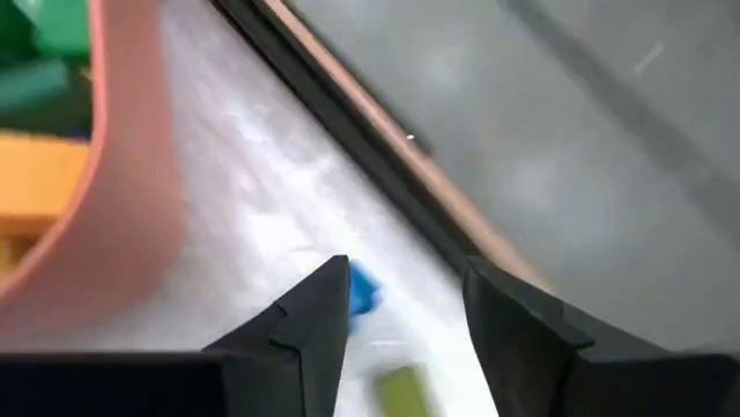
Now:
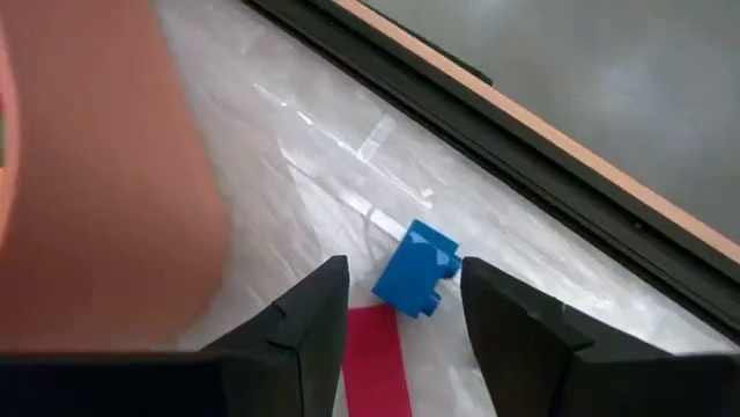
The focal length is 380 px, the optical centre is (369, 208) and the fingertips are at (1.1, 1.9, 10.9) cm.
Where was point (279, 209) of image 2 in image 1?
[233, 225]
